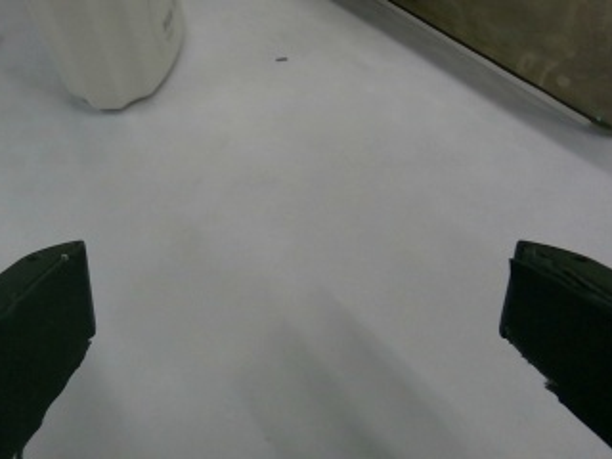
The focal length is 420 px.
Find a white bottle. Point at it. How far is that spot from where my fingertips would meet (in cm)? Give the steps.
Where the fingertips would meet: pixel (292, 253), depth ≈ 11.2 cm
White bottle: pixel (111, 39), depth ≈ 16.4 cm
Forward = object depth - fingertip depth = 16.4 - 11.2 = 5.2 cm
Right of the fingertips ≈ -6.7 cm
Down from the fingertips ≈ -8.2 cm
Total distance = √(forward² + right² + down²) = √(5.2² + (-6.7)² + (-8.2)²) = 11.8 cm
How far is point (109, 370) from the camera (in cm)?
13.5
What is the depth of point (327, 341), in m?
0.14
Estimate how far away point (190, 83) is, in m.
0.20
